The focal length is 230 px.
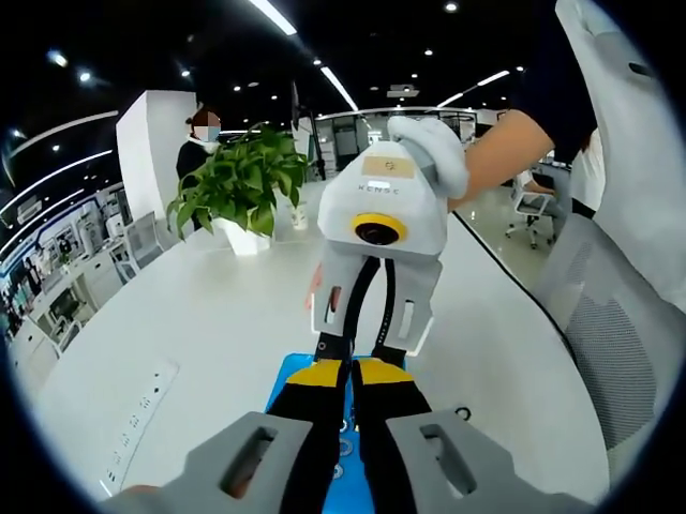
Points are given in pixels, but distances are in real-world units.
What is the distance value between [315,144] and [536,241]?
8.241ft

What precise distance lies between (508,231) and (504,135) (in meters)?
2.60

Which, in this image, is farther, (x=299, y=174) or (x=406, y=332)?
(x=299, y=174)

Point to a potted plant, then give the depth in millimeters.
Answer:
[240,182], 445 millimeters

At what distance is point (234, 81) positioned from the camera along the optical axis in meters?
2.59

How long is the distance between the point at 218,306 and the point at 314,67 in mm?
4259

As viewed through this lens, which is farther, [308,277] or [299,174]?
[299,174]

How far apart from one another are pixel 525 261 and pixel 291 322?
2.15 m

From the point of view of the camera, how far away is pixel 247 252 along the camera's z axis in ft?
1.97

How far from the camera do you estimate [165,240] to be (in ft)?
6.79

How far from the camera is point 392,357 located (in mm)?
135

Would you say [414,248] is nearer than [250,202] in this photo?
Yes

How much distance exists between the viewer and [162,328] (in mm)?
338

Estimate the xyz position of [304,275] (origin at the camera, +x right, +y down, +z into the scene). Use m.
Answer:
(-0.087, 0.036, 0.463)

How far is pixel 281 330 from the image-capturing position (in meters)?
0.33

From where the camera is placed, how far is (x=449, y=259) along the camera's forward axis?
43.9 cm

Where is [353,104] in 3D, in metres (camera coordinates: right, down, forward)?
(0.150, -3.775, 4.622)

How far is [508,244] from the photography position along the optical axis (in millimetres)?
1925
